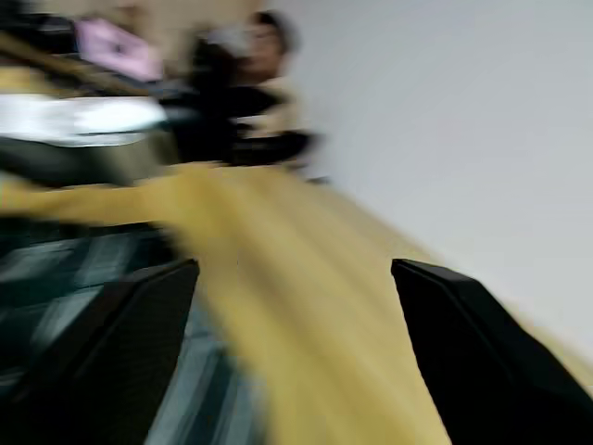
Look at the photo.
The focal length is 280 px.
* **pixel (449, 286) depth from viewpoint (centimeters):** 6.9
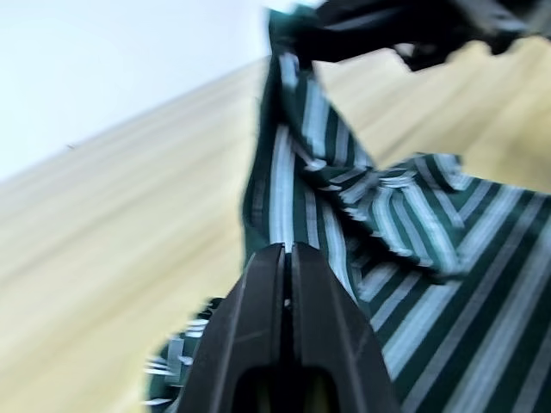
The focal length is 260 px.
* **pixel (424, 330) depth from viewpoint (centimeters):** 16.7
